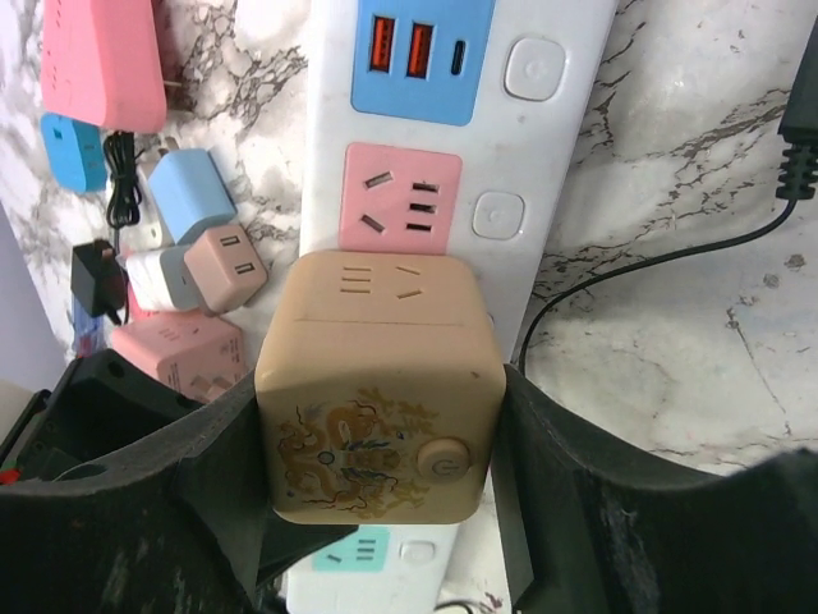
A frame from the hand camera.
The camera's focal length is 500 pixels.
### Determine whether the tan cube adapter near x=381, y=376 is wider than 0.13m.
nope

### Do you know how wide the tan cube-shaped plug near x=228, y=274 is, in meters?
Best guess: 0.040m.

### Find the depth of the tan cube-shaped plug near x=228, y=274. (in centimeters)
Roughly 27.9cm from the viewpoint.

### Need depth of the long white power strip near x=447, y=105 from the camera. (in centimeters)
Somewhere near 13.5cm.

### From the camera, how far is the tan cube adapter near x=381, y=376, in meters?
About 0.107m.

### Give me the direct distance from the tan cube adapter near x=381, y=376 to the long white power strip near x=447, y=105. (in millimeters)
Just about 77mm.

